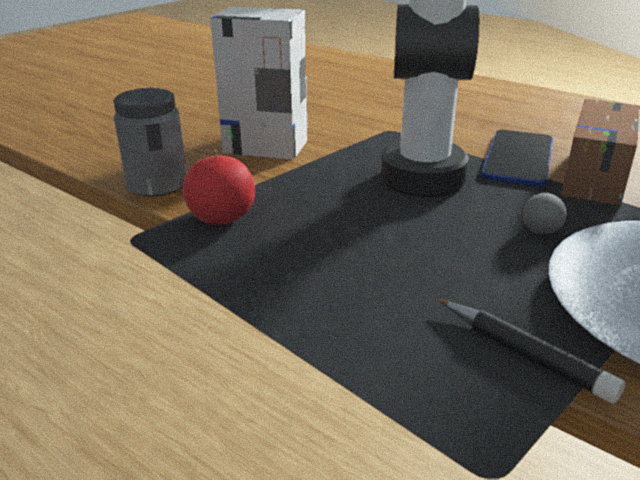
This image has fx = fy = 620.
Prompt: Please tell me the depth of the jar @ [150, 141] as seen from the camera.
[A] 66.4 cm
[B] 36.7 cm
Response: [A] 66.4 cm

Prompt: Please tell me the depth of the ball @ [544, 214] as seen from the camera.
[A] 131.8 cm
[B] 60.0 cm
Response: [B] 60.0 cm

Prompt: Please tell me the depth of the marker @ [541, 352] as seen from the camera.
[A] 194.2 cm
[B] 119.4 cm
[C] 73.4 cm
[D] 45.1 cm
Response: [D] 45.1 cm

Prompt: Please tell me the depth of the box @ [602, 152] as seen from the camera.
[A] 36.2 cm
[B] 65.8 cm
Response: [B] 65.8 cm

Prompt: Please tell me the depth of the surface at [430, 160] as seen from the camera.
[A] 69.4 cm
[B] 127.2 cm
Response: [A] 69.4 cm

